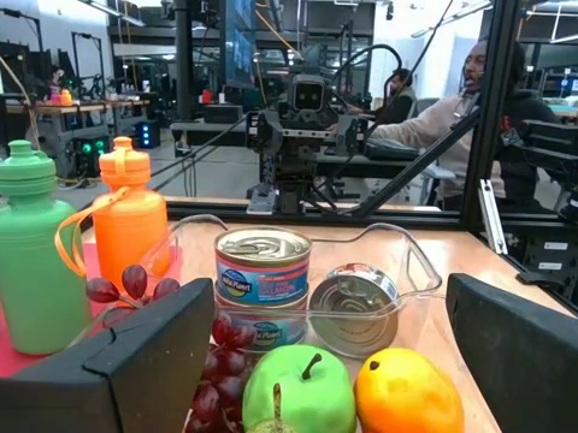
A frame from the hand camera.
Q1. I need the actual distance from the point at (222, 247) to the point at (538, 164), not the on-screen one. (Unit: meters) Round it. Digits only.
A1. 0.77

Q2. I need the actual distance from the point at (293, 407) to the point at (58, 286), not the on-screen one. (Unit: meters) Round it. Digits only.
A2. 0.25

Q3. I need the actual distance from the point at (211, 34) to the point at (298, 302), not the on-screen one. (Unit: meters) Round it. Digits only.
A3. 1.17

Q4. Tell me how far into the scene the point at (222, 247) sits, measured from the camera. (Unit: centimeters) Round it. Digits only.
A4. 33

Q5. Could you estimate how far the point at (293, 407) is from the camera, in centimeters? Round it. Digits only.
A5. 23

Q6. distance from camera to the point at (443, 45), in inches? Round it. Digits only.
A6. 188

